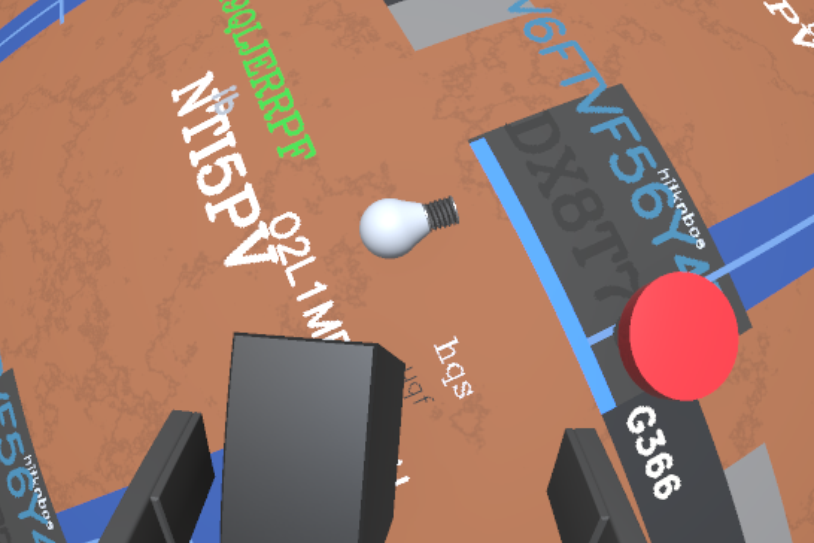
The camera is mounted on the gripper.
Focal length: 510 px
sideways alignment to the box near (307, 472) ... Left by 0.6 inches
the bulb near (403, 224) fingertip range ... 3.7 inches
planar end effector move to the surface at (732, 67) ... Right by 7.0 inches, then up by 4.2 inches
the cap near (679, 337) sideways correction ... Right by 4.4 inches
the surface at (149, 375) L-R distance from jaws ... Left by 4.1 inches
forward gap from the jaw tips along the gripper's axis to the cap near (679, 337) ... 2.6 inches
